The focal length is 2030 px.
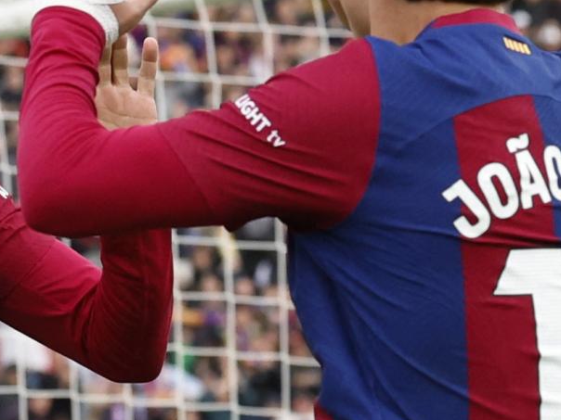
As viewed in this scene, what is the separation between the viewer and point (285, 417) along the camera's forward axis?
26.5ft

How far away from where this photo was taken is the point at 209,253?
35.3ft

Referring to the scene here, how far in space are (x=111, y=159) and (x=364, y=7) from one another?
46cm

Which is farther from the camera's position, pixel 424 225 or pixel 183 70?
pixel 183 70

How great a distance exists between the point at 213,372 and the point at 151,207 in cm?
797

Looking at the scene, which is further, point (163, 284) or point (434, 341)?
point (163, 284)

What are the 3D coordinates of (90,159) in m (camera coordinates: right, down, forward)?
(-0.26, -0.07, 2.79)

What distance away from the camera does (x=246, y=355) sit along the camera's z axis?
8.09 meters

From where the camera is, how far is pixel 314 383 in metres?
12.2

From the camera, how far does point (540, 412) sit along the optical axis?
2.80 m

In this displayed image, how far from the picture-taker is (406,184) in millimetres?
2794

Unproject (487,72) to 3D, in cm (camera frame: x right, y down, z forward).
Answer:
(29, -19, 285)

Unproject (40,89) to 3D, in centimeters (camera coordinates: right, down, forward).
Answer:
(-35, -17, 292)

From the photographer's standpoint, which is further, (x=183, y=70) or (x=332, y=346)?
(x=183, y=70)

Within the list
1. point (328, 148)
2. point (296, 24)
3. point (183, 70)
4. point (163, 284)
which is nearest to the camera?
point (328, 148)

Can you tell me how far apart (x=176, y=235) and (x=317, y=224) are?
7.66 m

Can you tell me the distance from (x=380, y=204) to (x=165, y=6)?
421 centimetres

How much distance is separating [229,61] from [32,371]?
7.22ft

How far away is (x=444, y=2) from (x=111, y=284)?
933mm

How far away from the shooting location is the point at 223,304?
9.19m

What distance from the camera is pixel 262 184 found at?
109 inches

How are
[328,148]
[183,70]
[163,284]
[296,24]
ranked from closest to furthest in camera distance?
[328,148] < [163,284] < [296,24] < [183,70]

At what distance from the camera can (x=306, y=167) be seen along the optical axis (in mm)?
2770
